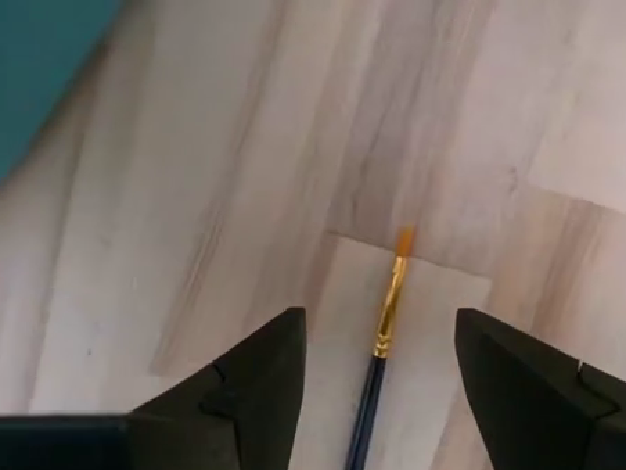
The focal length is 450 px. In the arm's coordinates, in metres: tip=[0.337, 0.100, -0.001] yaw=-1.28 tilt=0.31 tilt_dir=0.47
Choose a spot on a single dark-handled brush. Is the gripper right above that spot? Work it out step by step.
Single dark-handled brush: at (378, 363)
Spot straight below the gripper: (383, 327)
Error right in the picture ≈ -0.001 m
Error up in the picture ≈ -0.010 m
Picture right, in the arm's axes = (cos(yaw), sin(yaw)) = (cos(-1.28), sin(-1.28)) = (0.287, -0.958)
Picture up, in the arm's axes = (-sin(yaw), cos(yaw)) = (0.958, 0.287)
Move = error right · picture right + error up · picture up = -0.001 · (0.287, -0.958) + (-0.010) · (0.958, 0.287) = (-0.010, -0.002) m
Goal = tip + move = (0.337, 0.100) + (-0.010, -0.002) = (0.327, 0.098) m
Length of the move = √((-0.010)² + (-0.002)²) = 0.010 m
Lined up (within 0.02 m)? 0.010 < 0.02, so yes
